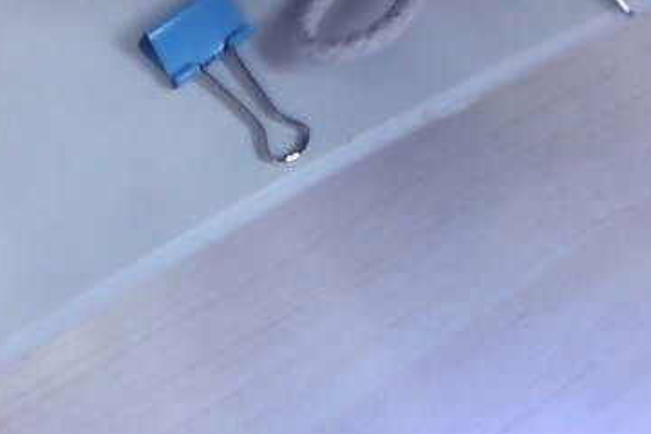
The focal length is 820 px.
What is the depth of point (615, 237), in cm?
29.0
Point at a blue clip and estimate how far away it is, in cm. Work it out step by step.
Location: (208, 29)
Edges: (180, 9), (277, 162)
Span in pixels = sqrt((277 - 180)^2 + (162 - 9)^2) = 181 px
True span: about 4.5 cm
Depth = focal length * true span / span in pixels = 820 * 4.5 / 181 = 20.4 cm
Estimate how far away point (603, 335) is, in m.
0.278
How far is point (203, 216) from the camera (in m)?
0.202
